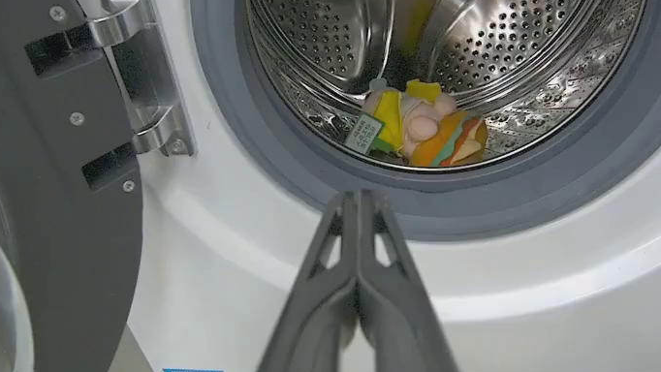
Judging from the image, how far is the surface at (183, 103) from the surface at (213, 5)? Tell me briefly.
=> 3.1 inches
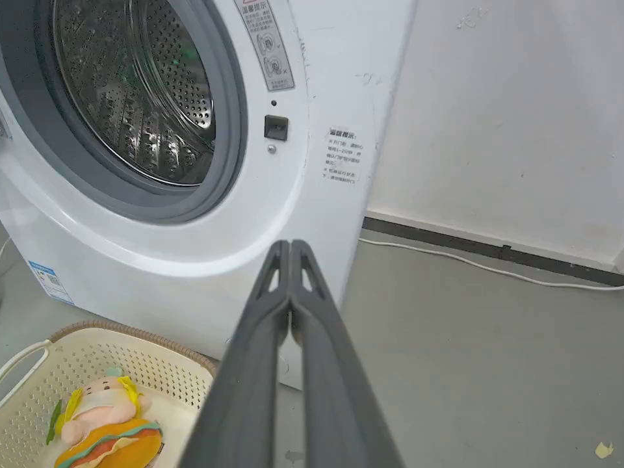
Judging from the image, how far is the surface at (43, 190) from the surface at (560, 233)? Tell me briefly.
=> 42.6 inches
